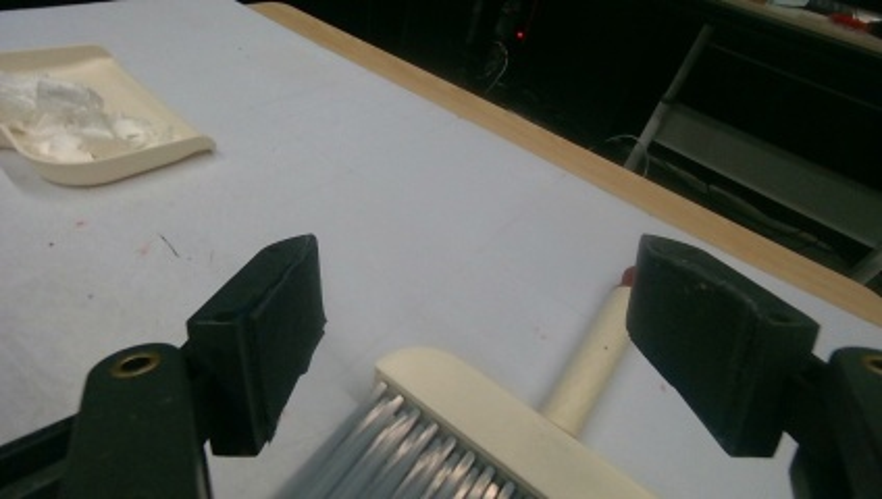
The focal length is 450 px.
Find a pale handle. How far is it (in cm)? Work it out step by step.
Location: (579, 385)
Endpoints: (579, 350), (612, 367)
Apparent size = sqrt((612 - 579)**2 + (367 - 350)**2) = 37 px
True size ~ 1.9 cm
Distance from the camera = focal length * true size / apparent size = 450 * 1.9 / 37 = 23.1 cm
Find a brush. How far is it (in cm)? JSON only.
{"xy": [442, 439], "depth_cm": 19.0}
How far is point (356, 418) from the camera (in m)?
0.190
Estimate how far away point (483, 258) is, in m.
0.302
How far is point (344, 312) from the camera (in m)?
0.249
